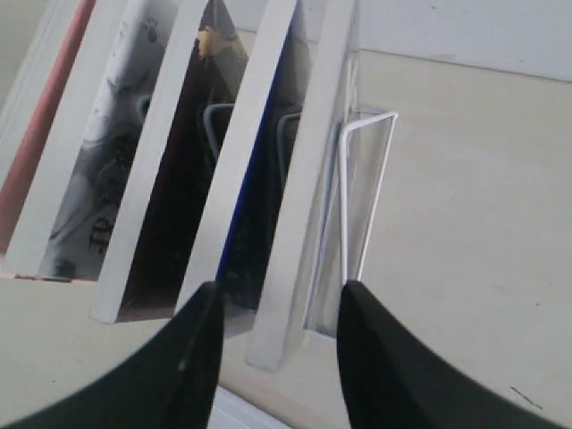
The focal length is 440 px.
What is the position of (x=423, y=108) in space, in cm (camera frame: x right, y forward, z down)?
(11.4, 36.3, -7.1)

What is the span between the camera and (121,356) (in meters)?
0.372

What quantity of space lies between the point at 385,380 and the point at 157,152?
128mm

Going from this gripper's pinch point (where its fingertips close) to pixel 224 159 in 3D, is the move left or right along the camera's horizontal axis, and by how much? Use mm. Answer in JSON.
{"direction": "left", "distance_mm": 22}

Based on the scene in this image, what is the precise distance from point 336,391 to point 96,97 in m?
0.258

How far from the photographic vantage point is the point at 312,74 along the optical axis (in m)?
0.162

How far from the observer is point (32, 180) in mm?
181

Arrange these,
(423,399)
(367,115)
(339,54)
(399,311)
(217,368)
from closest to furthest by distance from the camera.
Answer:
1. (423,399)
2. (217,368)
3. (339,54)
4. (399,311)
5. (367,115)

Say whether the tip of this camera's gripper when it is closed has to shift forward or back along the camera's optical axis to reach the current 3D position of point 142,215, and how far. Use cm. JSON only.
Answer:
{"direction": "forward", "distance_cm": 4.6}

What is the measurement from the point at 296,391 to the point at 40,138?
9.76 inches

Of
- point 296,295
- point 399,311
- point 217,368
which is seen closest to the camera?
point 217,368

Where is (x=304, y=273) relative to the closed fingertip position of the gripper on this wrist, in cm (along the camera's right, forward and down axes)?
(0.7, 3.3, -0.5)

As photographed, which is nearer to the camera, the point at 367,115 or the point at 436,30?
the point at 436,30

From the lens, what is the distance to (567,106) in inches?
13.20

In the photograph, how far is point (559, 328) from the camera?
30.1cm

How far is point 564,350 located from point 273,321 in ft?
0.852

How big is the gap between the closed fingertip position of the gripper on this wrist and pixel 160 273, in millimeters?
80

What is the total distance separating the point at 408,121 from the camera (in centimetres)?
36.3

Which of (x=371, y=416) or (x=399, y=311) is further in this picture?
(x=399, y=311)

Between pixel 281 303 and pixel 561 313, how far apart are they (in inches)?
10.15

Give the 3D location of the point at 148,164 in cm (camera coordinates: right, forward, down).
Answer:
(-5.3, 17.2, -1.2)

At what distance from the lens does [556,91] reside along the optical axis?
340 millimetres

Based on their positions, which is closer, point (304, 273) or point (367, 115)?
point (304, 273)

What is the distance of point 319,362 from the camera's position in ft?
1.093

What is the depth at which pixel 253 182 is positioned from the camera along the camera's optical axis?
0.577ft

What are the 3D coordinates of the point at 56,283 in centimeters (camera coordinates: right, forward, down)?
(-20.7, 40.5, 8.0)

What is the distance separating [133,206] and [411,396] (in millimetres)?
128
